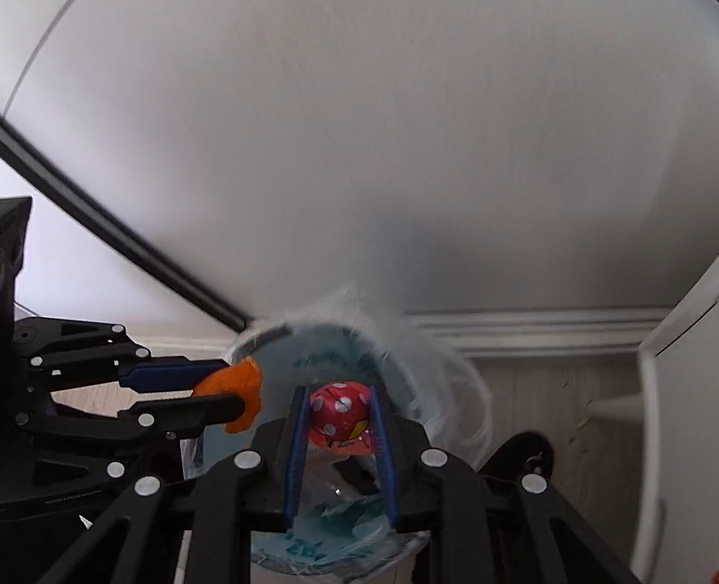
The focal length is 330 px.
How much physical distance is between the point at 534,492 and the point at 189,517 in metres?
0.08

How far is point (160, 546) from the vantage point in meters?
0.04

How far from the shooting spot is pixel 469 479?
6.4 centimetres

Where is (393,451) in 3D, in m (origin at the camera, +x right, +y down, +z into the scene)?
(0.009, 0.042, 0.080)

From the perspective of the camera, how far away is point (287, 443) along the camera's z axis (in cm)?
8.2

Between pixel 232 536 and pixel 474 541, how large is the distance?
0.149ft

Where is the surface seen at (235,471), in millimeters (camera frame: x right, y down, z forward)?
(-28, 41, 65)

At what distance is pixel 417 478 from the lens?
0.230 feet

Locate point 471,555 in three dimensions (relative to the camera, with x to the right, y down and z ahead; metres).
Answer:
(0.021, 0.046, 0.043)

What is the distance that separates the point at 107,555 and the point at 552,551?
89 mm

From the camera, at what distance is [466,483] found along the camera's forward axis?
63mm

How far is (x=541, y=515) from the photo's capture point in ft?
0.16

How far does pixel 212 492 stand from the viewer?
0.06 metres

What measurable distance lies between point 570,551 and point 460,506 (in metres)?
0.03

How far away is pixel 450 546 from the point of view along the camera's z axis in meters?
0.04

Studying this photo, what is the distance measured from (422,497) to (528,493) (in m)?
0.03

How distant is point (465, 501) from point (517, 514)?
13 millimetres

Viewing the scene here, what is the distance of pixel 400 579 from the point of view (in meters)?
0.41
